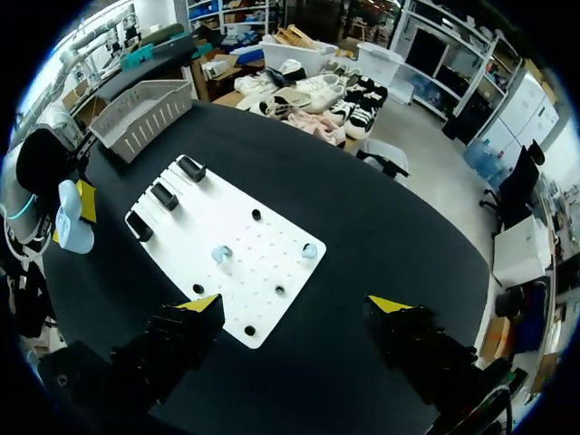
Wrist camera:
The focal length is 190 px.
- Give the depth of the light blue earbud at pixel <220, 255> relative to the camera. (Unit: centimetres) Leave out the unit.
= 19.9
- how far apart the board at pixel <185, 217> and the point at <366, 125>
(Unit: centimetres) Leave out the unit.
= 72.5
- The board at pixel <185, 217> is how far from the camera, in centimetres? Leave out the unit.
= 24.2
